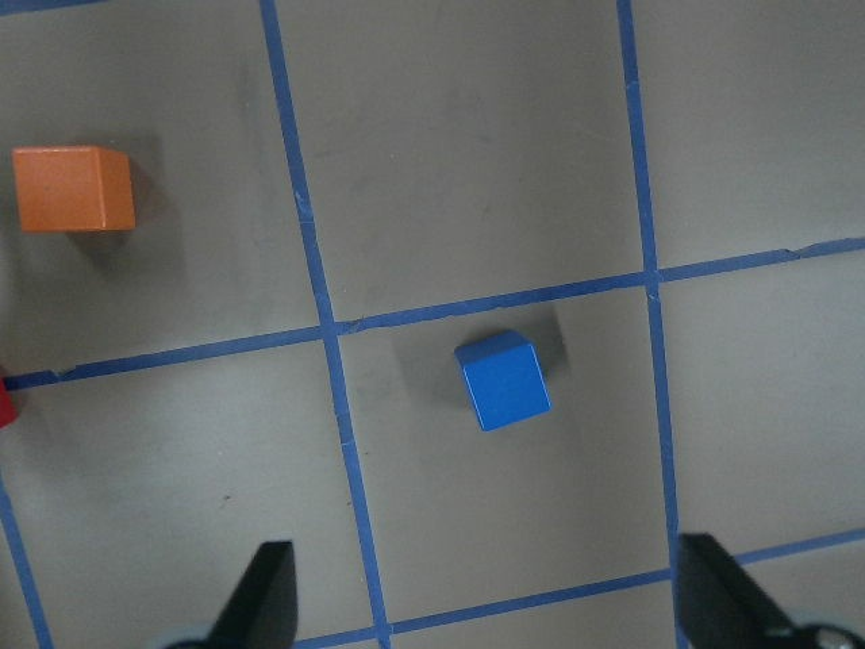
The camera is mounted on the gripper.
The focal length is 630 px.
**What move in the plane perpendicular to the gripper's axis makes the tool tip face the blue block head-on? (in mm) Roughly is fine.**
right 30, then up 4

**Along the approach direction, how far must the gripper still advance to reach the blue block? (in mm) Roughly is fine. Just the number.**
249

